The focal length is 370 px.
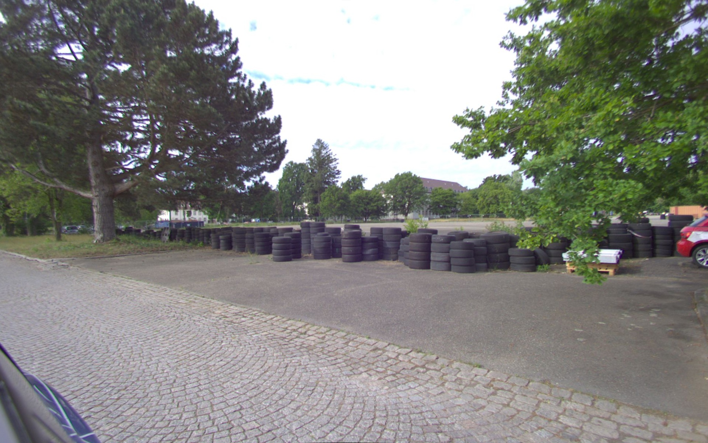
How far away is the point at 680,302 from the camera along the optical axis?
236 inches

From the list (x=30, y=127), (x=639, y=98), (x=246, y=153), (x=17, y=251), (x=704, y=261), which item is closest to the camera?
(x=639, y=98)

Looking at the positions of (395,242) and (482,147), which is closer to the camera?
(482,147)

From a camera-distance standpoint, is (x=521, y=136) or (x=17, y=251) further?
(x=17, y=251)

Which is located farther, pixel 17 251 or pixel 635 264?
pixel 17 251

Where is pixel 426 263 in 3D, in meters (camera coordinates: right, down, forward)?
(2.22, 1.21, 10.55)

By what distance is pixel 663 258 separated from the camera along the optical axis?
11016 millimetres

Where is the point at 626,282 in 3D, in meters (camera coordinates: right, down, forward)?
(5.88, 1.27, 7.77)

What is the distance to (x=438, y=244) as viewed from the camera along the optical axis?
1014cm

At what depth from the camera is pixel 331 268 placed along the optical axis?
10.8 m

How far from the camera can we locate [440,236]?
10.1 metres

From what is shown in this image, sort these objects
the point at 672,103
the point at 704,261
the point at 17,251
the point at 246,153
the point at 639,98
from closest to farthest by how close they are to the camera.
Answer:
1. the point at 639,98
2. the point at 672,103
3. the point at 704,261
4. the point at 246,153
5. the point at 17,251

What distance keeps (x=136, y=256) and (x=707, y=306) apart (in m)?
19.5

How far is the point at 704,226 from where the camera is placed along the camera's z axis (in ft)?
30.5

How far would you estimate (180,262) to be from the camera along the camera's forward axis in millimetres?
13990

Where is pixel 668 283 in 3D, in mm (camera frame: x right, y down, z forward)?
(6606, 1268, 7601)

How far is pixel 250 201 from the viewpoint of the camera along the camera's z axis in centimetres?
2190

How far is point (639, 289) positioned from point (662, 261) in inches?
196

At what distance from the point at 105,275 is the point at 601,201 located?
12.7m

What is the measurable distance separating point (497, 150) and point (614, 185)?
193cm

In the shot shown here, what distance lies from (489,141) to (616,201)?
181 cm

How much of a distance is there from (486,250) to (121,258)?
15.1 m

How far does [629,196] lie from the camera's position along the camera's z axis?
11.8ft
